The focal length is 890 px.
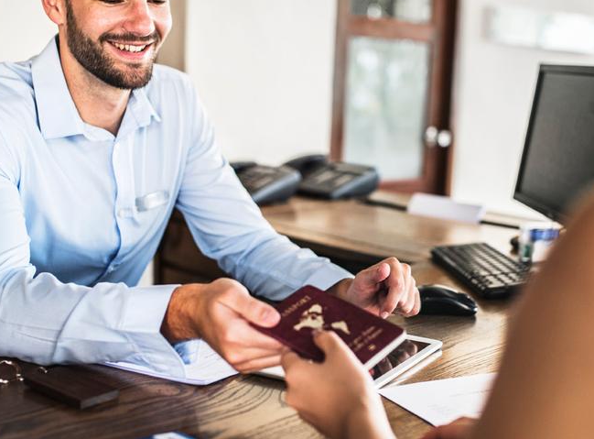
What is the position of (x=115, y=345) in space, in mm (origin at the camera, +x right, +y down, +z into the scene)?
(-278, 194, 1381)

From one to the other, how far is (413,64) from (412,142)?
41cm

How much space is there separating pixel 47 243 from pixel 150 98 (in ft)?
1.44

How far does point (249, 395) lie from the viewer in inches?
51.3

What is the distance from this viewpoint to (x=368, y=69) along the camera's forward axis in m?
4.41

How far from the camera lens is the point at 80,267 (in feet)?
6.40

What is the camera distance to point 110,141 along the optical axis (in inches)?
77.1

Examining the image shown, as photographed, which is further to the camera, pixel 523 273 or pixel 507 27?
pixel 507 27

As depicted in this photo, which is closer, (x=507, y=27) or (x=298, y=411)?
(x=298, y=411)

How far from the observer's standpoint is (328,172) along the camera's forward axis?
3391 millimetres

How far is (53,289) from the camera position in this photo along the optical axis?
1456mm

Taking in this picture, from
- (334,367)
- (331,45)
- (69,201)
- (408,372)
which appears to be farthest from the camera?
(331,45)

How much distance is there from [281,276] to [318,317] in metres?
0.78

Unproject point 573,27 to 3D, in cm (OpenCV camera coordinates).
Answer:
(170, -118, 542)

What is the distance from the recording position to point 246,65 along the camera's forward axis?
3.72 meters

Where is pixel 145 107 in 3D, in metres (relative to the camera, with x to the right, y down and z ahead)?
(-0.35, -0.26, 2.06)

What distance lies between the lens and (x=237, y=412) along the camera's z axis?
4.03 ft

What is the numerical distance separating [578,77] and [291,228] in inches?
36.0

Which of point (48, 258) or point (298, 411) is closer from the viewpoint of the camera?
point (298, 411)

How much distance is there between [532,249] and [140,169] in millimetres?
968

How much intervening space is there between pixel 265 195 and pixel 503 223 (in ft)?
2.60

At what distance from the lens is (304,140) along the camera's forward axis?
403cm

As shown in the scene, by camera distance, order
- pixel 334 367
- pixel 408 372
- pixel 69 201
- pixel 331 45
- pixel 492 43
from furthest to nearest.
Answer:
pixel 492 43 → pixel 331 45 → pixel 69 201 → pixel 408 372 → pixel 334 367
